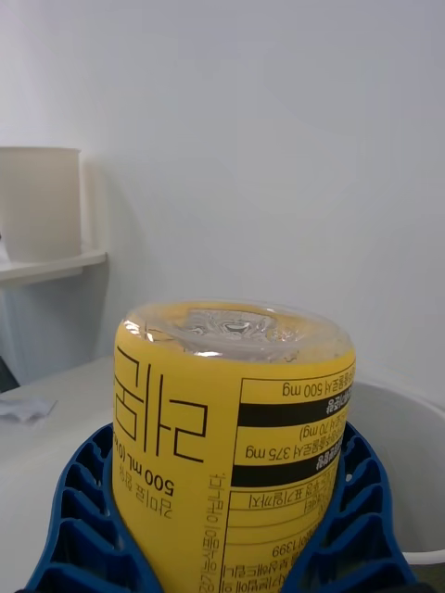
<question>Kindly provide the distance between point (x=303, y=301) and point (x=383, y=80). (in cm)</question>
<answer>~23.8 cm</answer>
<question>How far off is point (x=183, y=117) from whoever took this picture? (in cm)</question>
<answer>Looks like 50.9 cm.</answer>
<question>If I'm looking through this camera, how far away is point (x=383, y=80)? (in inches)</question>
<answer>13.0 in, roughly.</answer>
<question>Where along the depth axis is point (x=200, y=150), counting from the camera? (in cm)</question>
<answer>Point (x=200, y=150) sits about 50.2 cm away.</answer>
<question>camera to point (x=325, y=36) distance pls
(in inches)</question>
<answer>Around 14.1 in.</answer>
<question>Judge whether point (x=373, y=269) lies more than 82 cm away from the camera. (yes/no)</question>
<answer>No.</answer>
